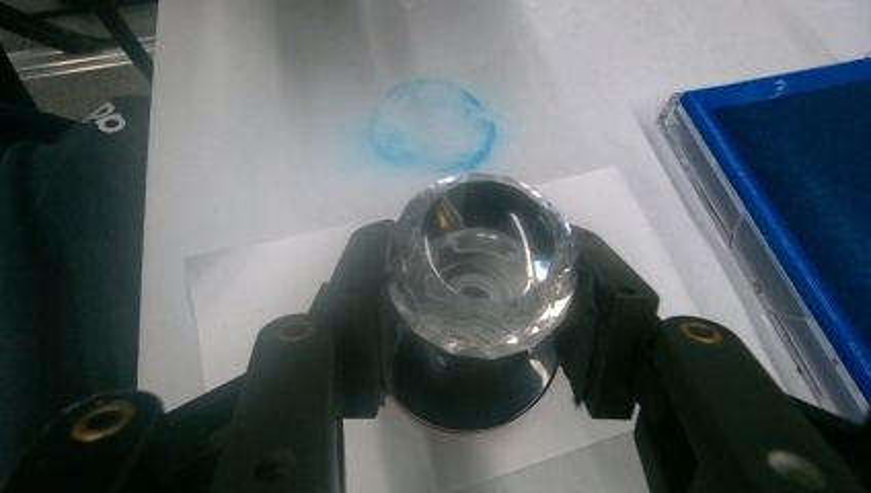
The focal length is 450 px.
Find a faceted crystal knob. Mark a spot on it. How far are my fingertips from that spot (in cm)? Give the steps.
Where the fingertips would meet: at (469, 272), depth ≈ 11.2 cm
Faceted crystal knob: at (461, 249), depth ≈ 8.5 cm
Ahead = object depth - fingertip depth = 8.5 - 11.2 = -2.7 cm
Right of the fingertips ≈ -0.4 cm
Down from the fingertips ≈ -0.6 cm
Distance = sqrt(ahead^2 + right^2 + down^2) = sqrt((-2.7)^2 + (-0.4)^2 + (-0.6)^2) = 2.8 cm
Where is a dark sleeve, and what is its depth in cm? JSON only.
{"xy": [70, 163], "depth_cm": 20.3}
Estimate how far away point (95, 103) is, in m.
1.06
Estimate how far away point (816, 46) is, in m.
0.19
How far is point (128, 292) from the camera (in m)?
0.17
